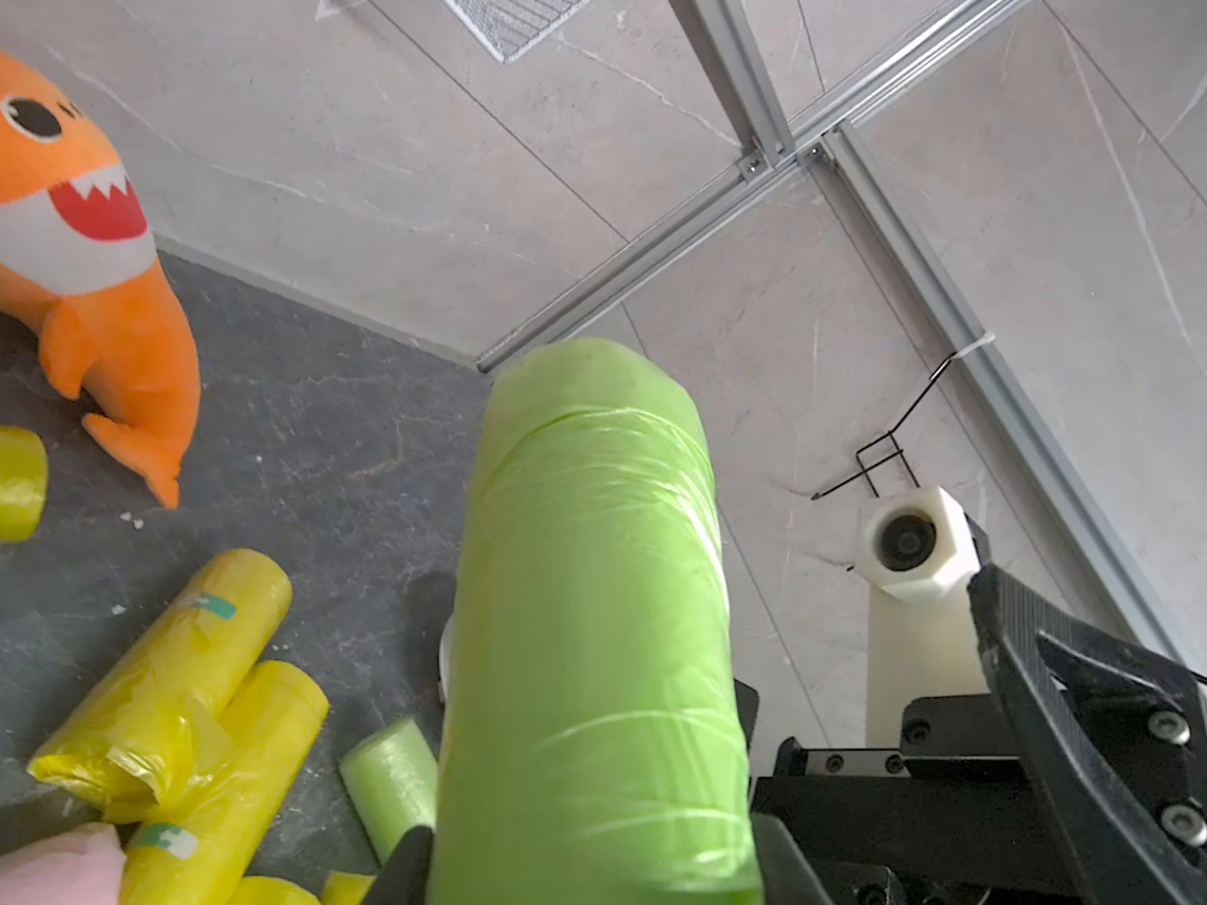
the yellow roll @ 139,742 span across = 5.5 centimetres
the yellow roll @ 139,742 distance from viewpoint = 30.3 centimetres
